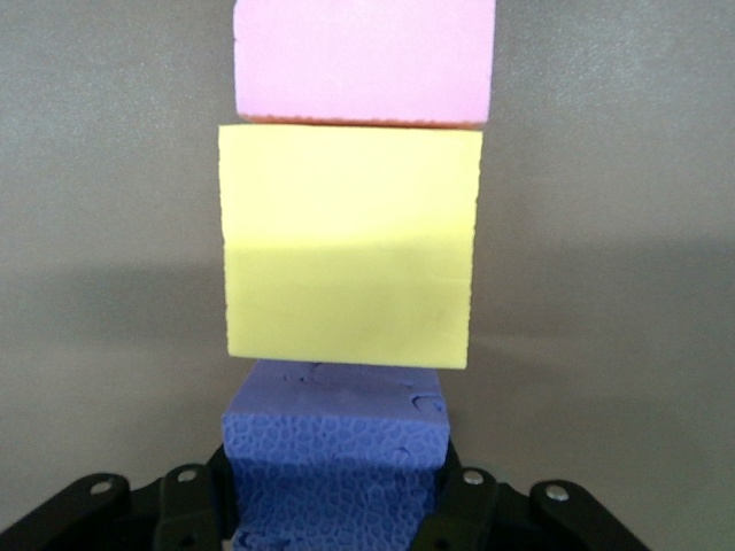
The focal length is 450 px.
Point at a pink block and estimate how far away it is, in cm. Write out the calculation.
Pixel: (364, 59)
Edge pixels: (234, 64), (492, 64)
Apparent size = 492 - 234 = 258 px
Physical size: about 5.9 cm
Distance from the camera = focal length * physical size / apparent size = 450 * 5.9 / 258 = 10.3 cm
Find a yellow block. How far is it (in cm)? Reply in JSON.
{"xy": [347, 264], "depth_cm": 11.6}
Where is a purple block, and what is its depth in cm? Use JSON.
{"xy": [334, 460], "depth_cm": 11.7}
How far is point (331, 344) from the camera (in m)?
0.123
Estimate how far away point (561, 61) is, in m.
0.151
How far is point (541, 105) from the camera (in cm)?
15.4
